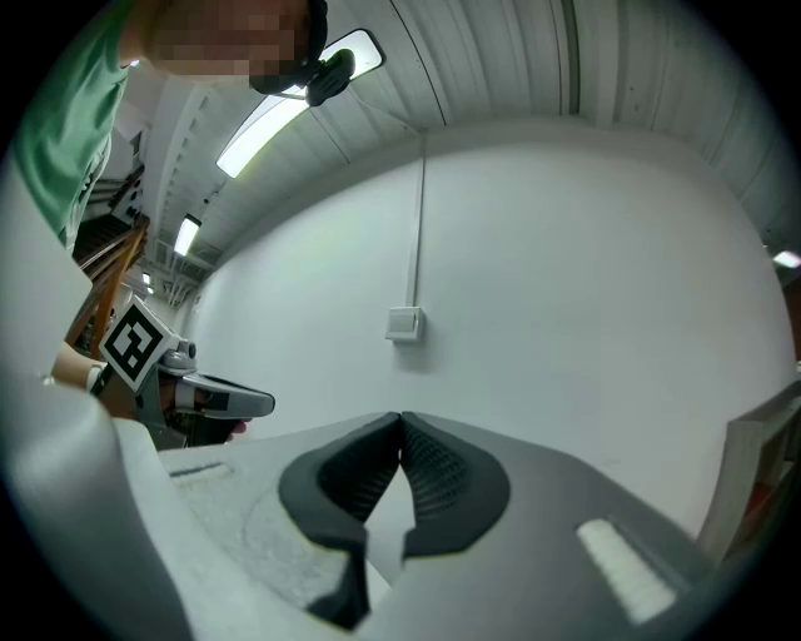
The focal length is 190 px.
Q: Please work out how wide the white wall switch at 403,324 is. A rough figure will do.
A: 0.09m
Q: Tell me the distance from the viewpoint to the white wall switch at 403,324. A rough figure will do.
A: 0.48m
